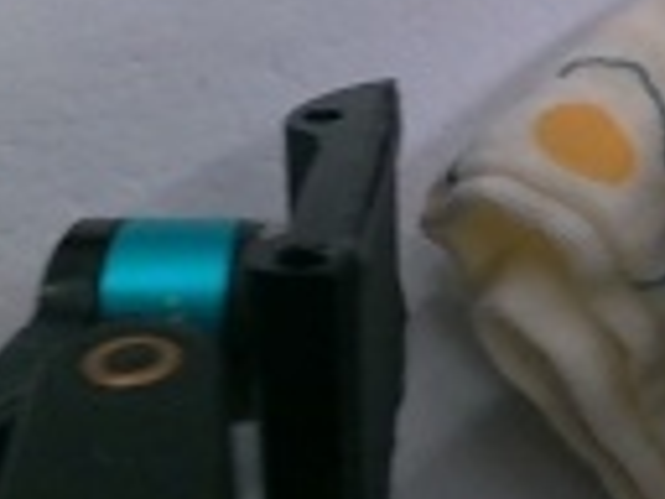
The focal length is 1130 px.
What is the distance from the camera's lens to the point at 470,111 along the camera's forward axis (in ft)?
0.394

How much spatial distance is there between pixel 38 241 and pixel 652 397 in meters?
0.058

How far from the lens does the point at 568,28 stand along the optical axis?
125 mm

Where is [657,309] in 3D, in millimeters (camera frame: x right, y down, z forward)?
(26, 5, 91)

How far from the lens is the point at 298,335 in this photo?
0.070m

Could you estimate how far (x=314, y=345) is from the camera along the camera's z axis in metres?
0.070

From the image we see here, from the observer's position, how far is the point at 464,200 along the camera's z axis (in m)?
0.090

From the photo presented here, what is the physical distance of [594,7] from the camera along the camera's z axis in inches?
4.98

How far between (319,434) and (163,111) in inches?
2.07

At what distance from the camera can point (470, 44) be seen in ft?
0.402

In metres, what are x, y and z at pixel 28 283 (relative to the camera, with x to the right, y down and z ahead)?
(-0.028, 0.003, 0.108)

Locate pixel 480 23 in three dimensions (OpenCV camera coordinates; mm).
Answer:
(17, -25, 124)

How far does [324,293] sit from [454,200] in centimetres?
2.4

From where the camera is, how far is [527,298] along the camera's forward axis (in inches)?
3.55

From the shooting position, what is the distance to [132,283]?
7.9cm

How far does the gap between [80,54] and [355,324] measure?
0.189 feet

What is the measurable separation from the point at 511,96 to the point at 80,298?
0.193 ft
